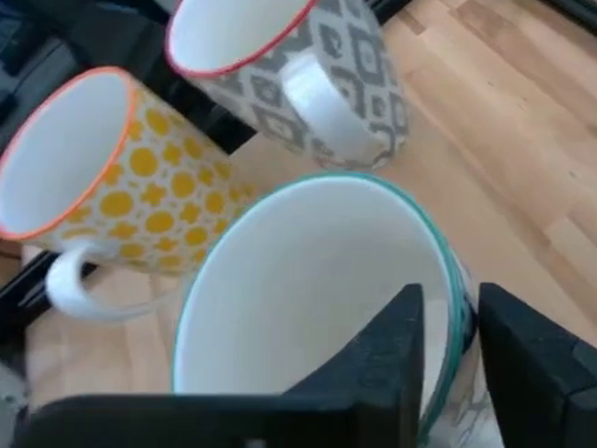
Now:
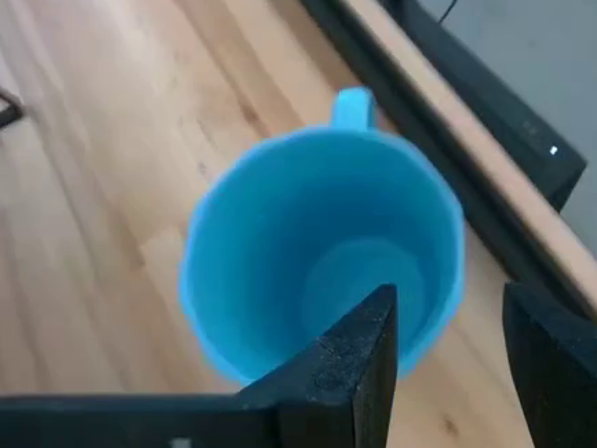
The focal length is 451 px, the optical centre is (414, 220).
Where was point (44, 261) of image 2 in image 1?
[479, 248]
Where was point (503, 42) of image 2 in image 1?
out of view
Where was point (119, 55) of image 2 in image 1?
[485, 109]
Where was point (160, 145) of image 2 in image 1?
[536, 163]
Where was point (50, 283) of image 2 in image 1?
[488, 261]
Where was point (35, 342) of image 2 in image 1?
hidden
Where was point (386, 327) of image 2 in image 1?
on the gripper
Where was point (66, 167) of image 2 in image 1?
[474, 187]
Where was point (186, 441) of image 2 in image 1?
on the gripper
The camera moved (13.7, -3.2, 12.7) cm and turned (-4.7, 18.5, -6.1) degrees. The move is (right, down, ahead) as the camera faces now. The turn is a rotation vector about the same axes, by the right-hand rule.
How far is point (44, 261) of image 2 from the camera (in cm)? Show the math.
Same point in image 1: (479, 248)
Lens distortion: small
Without the rotation = (479, 248) rotated by (4.7, -18.5, 6.1) degrees = (331, 210)
Shift in x = 331 - 44 = 287 px
Pixels from centre = 331 - 414 = -83 px
Depth = (focal length * move right - pixels from centre * move ahead) / shift = (451 * 13.7 - (-83) * 12.7) / 287 = (6178.7 - (-1054.1)) / 287 = 7232.8 / 287 = 25.2 cm
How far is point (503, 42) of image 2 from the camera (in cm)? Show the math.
Same point in image 1: out of view, so can't triangulate
Estimated depth: about 133.0 cm
